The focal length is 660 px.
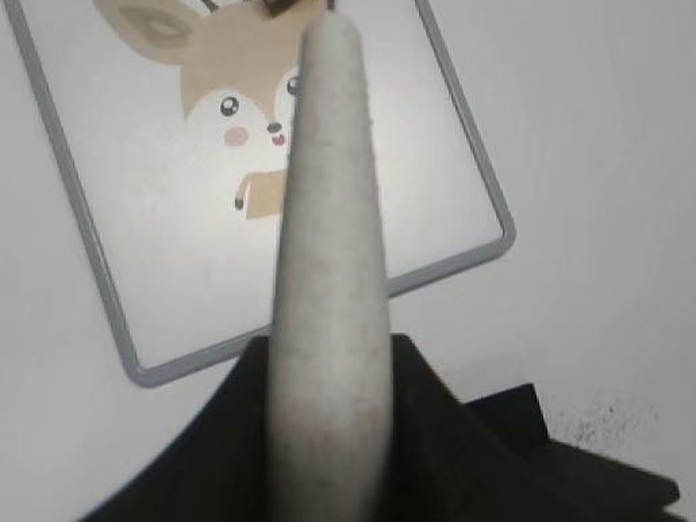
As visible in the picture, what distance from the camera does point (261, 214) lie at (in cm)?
36.3

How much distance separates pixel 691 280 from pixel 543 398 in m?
0.111

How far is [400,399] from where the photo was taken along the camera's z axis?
9.5 centimetres

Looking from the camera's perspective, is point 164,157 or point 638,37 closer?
point 164,157

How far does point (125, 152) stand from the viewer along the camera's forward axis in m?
0.361

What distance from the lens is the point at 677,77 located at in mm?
401

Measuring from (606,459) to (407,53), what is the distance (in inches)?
9.47

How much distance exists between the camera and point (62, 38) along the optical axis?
0.366m

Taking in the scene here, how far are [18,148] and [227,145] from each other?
0.112 metres

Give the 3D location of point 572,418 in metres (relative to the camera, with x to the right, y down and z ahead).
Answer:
(0.124, 0.087, 0.372)

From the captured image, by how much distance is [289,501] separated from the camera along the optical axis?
84 mm

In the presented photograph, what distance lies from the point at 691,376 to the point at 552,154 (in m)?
0.147

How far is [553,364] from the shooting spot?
0.375 metres

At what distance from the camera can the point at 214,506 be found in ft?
0.228

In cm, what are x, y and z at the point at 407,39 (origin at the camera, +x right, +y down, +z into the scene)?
(3.5, -12.9, 38.8)

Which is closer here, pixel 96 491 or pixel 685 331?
pixel 96 491

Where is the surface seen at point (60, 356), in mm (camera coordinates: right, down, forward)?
(-150, 50, 347)

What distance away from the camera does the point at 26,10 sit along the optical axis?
0.366 m

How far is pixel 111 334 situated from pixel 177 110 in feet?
0.418

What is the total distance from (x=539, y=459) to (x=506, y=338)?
0.233 feet
